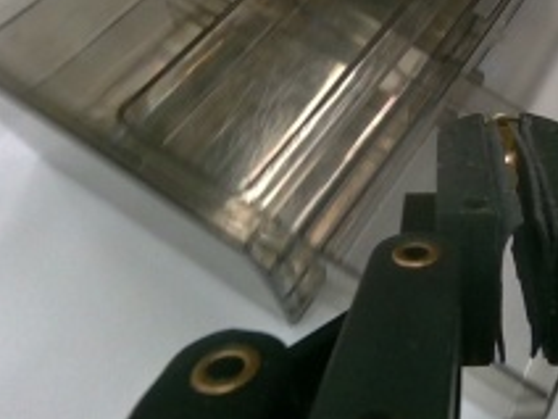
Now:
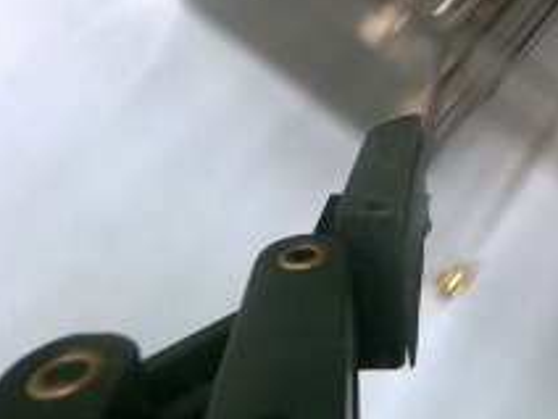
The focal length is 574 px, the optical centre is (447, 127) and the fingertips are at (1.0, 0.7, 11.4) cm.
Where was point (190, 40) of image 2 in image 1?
[46, 197]
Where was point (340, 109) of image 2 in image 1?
[205, 263]
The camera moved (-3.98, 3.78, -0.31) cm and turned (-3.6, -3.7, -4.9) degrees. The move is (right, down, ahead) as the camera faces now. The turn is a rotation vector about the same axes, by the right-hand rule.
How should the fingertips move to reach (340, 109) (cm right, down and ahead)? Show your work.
In image 1: (205, 263)
Lens distortion: small
Without the rotation = (205, 263) rotated by (3.6, 3.7, 4.9) degrees = (241, 204)
Parallax in x = 241 − 340 = -99 px
Pixels from centre = 241 − 447 = -206 px
Depth = (focal length × move right − pixels from centre × move ahead) / parallax = (574 × (-3.98) − (-206) × (-0.31)) / (-99) = (-2284.52 − 63.86) / (-99) = -2348.38 / (-99) = 23.7 cm
Right of the camera = (x − centre x) × depth / focal length = (340 − 447) × 23.7 / 574 = -4.4 cm
Down from the camera = (y − centre y) × depth / focal length = (109 − 127) × 23.7 / 574 = -0.7 cm
From the fingertips = (right, down, depth) − fingertips = (-4.4, -0.7, 23.7) − (1.0, 0.7, 11.4) = (-5.4, -1.4, 12.3) cm
Would closing now pinch that exact spot? no
